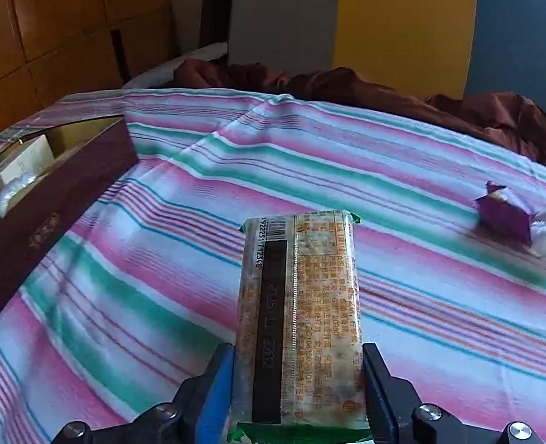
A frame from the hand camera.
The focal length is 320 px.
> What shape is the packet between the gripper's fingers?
It is a tall rectangular block.
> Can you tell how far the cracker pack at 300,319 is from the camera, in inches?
The cracker pack at 300,319 has a depth from the camera of 4.5in.
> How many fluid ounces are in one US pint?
16 fluid ounces
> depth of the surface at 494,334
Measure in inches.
From the viewpoint of this photo, the surface at 494,334 is 5.7in away.
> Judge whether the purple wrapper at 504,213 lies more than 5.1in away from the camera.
yes
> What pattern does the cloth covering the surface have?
Multicolored stripes
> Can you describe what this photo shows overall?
A gripper at the bottom of the view is positioned around an upright packet in a clear wrapper on a bed-like surface covered with a colorful cloth. An open dark box holding some items is on the left, and a small crumpled wrapper lies on the right. Brown fabric is bunched up along the back.
